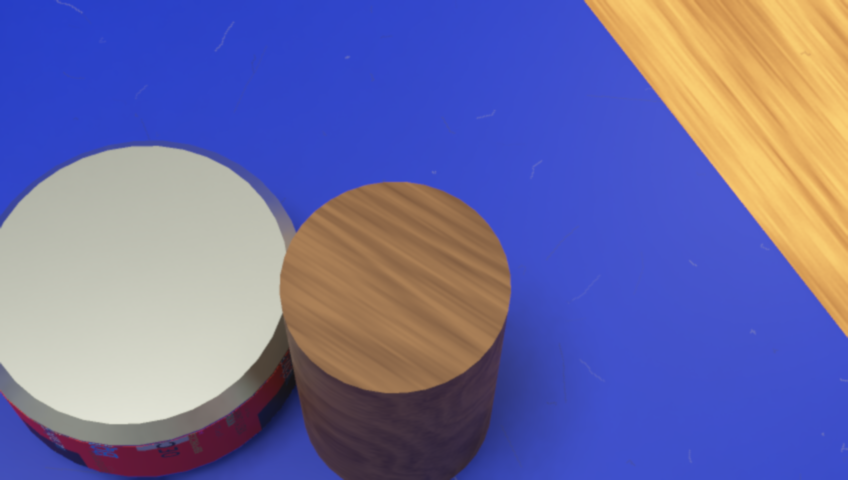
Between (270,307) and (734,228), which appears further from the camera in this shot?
(734,228)

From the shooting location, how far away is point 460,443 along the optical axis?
1.156ft

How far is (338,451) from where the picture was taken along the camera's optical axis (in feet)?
1.16

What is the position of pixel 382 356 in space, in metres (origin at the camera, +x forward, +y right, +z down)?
(0.307, -0.009, 0.025)

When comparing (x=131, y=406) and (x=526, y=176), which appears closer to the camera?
(x=131, y=406)

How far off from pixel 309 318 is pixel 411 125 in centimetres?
12.5

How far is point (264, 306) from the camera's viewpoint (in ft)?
1.18

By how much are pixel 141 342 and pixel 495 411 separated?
9.6 centimetres

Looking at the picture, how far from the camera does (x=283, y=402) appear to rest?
1.240 feet

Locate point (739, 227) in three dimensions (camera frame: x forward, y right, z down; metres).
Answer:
(0.409, 0.090, -0.004)

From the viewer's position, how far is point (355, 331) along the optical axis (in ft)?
1.01

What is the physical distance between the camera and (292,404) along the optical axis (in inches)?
15.12

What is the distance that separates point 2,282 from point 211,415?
0.06 m

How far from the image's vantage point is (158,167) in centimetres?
37.5

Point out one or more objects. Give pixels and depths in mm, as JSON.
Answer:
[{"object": "cylinder", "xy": [395, 330], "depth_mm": 310}]

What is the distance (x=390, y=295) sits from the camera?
0.31 metres

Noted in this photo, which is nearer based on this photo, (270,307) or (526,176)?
(270,307)

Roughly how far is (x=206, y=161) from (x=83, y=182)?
3.2 cm
